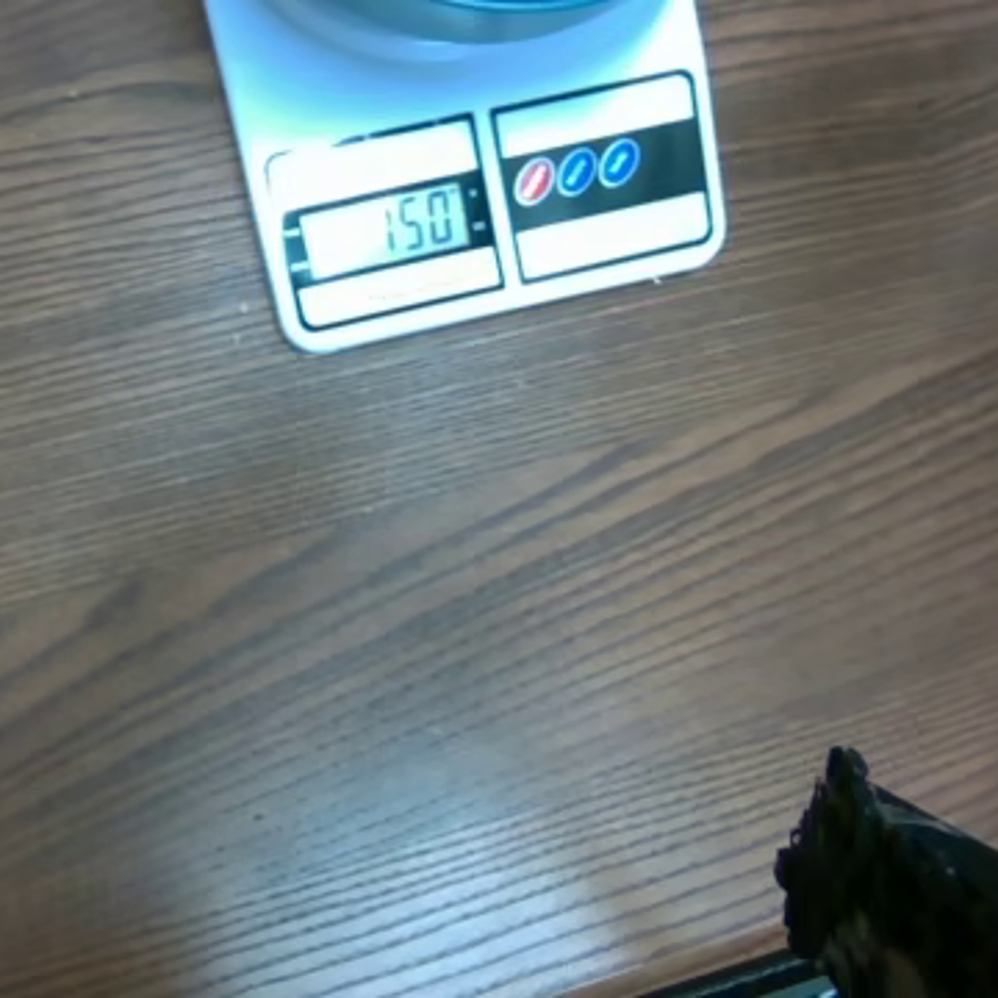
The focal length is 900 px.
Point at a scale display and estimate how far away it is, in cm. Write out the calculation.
Location: (400, 225)
Edge pixels: (305, 249), (464, 212)
Size in pixels = sqrt((464 - 305)**2 + (249 - 212)**2) = 163 px
Real size ~ 5.3 cm
Distance from the camera = focal length * real size / size in pixels = 900 * 5.3 / 163 = 29.3 cm
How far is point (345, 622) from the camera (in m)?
0.318
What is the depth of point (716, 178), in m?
0.298
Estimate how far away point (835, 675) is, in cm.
33.8
